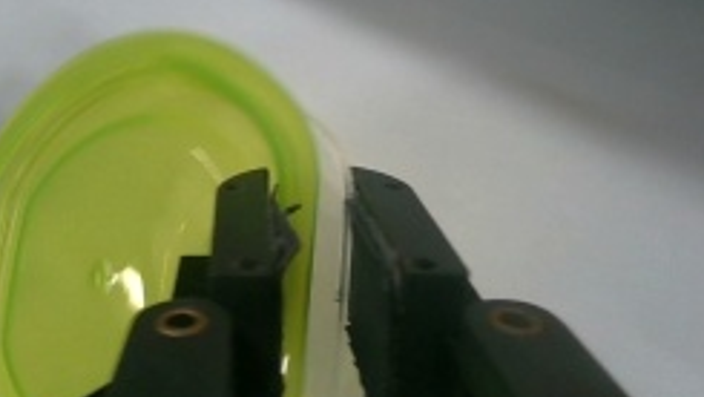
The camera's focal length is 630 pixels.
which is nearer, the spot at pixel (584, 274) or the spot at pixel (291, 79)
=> spot at pixel (584, 274)
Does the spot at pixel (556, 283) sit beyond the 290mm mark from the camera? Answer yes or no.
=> No.
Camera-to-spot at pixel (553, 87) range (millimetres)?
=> 163
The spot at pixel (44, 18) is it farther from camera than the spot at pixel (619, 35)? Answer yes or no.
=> Yes.
